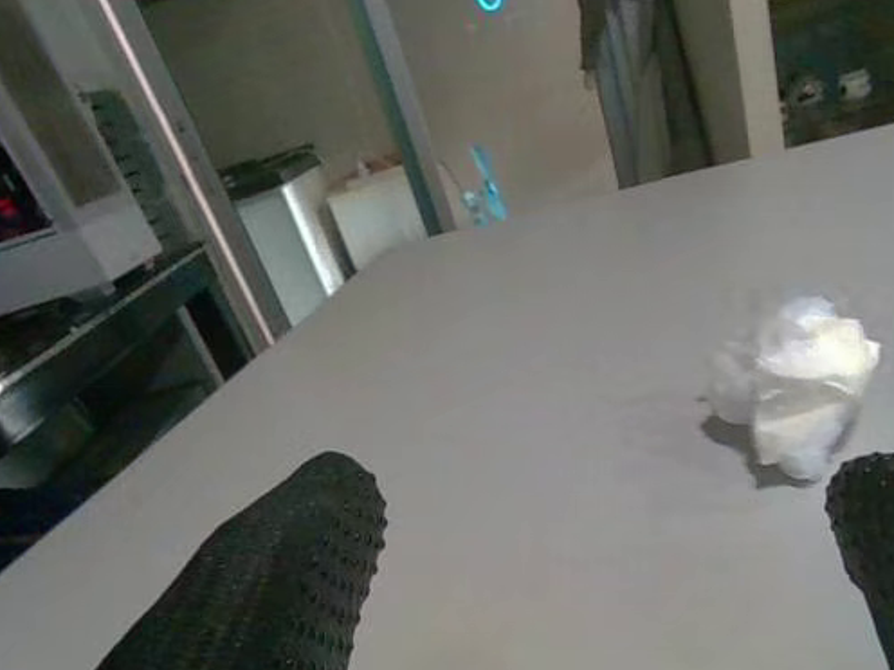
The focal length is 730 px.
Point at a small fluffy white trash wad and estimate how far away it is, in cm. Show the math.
Location: (792, 384)
Opposite edges: (753, 445), (830, 302)
Apparent size = sqrt((830 - 753)^2 + (445 - 302)^2) = 162 px
Real size ≈ 5.1 cm
Distance from the camera = focal length * real size / apparent size = 730 * 5.1 / 162 = 23.0 cm
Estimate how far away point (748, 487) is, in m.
0.23
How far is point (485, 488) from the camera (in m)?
0.27
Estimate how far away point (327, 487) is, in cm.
8.8
